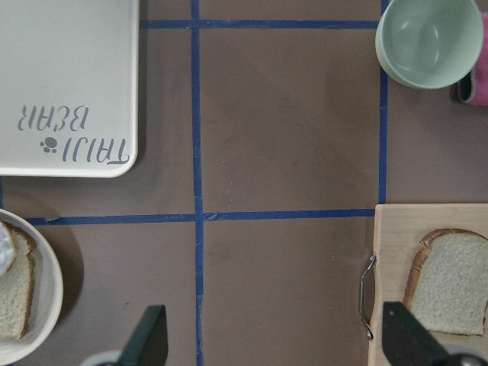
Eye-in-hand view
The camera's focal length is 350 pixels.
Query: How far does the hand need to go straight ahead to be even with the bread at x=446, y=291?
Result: 27.8 centimetres
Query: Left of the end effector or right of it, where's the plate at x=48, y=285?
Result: left
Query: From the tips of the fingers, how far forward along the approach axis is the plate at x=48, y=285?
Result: 27.2 centimetres
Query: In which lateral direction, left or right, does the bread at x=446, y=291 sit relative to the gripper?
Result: right
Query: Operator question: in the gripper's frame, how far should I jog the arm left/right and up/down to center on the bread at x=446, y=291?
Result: right by 24.3 centimetres; down by 10.7 centimetres
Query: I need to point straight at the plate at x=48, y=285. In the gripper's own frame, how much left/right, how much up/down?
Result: left by 25.9 centimetres; down by 9.5 centimetres
